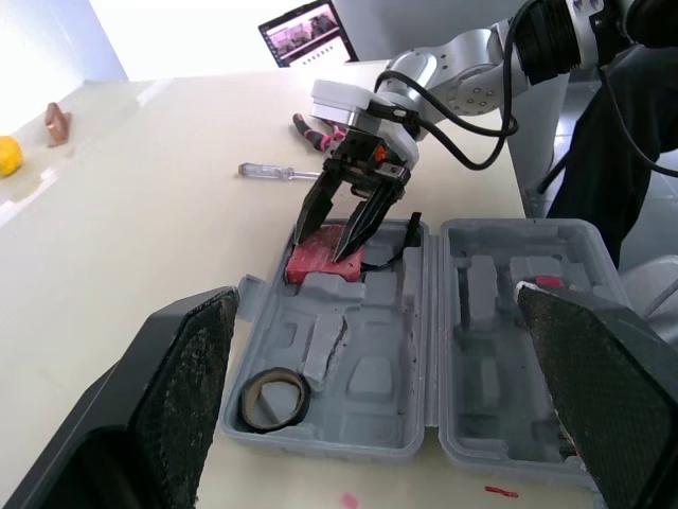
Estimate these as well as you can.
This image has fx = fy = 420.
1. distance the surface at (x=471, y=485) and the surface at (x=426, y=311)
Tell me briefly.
The distance is about 0.107 m.
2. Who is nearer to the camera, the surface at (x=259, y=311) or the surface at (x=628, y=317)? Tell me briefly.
The surface at (x=628, y=317) is closer to the camera.
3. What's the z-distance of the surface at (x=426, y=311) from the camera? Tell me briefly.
Maybe 0.286 m.
